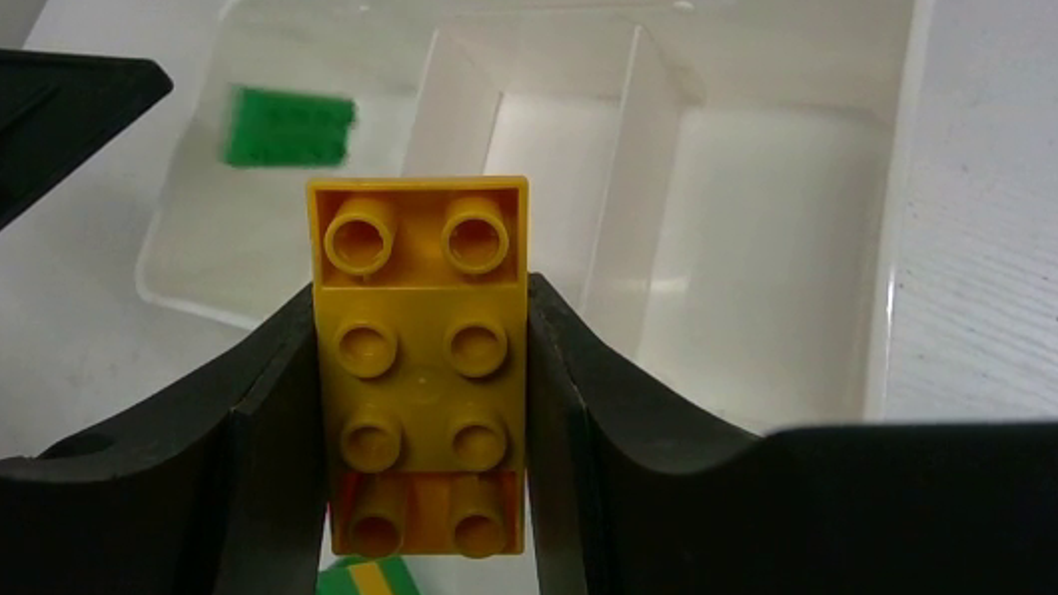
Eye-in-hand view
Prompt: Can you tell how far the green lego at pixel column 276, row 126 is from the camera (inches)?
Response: 13.7

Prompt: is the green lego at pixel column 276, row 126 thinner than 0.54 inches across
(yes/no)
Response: No

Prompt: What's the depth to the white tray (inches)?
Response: 12.6

